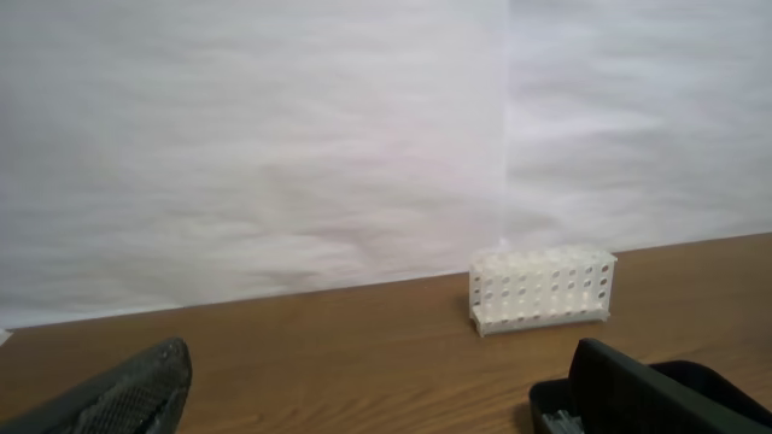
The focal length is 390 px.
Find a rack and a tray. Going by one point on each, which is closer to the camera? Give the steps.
Rack: at (539, 289), depth ≈ 50.9 cm
Tray: at (697, 376), depth ≈ 37.3 cm
Compare the depths: 37.3 < 50.9
Answer: tray
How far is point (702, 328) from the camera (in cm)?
49.9
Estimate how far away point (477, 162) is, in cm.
62.9
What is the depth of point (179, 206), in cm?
59.3
